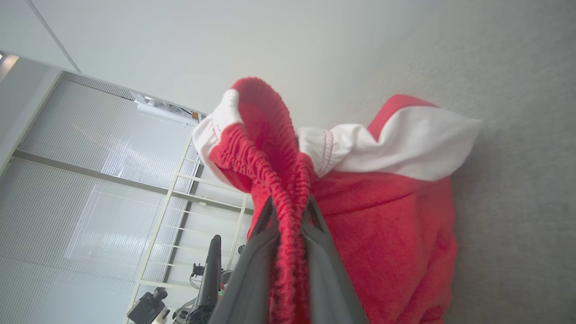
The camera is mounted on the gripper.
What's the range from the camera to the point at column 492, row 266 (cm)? Roughly 12.4 centimetres from the viewpoint.
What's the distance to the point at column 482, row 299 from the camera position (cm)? Depth: 12.5 centimetres.
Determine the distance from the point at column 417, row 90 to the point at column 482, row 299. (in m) approx 0.218 metres
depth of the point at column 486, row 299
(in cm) Roughly 12.3 centimetres from the viewpoint.
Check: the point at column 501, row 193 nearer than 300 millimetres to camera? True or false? True.
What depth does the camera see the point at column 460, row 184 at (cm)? Depth: 16.1 centimetres.
